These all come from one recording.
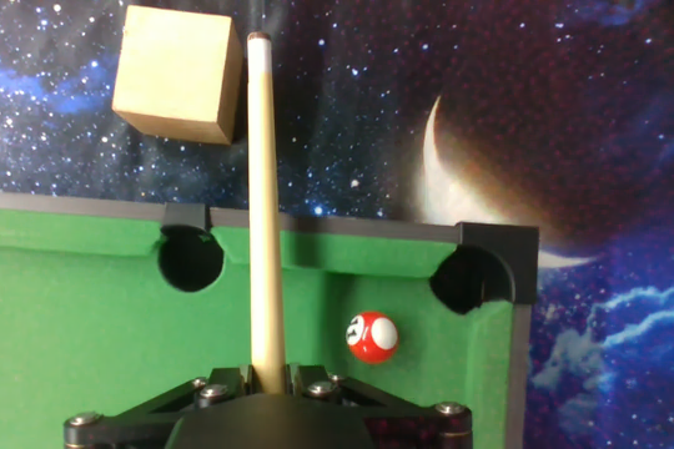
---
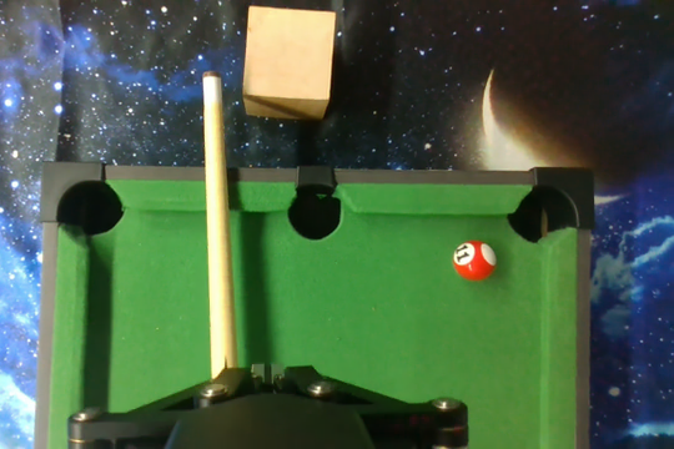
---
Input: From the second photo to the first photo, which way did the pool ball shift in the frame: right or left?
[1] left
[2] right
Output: [1]
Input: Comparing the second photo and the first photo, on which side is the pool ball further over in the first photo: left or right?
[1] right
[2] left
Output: [2]
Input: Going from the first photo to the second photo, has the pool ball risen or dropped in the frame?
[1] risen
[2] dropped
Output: [1]
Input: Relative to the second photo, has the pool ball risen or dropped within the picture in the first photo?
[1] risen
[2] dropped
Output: [2]
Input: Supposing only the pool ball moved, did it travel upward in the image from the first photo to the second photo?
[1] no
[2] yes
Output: [2]
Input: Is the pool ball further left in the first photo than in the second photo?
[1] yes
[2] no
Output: [1]
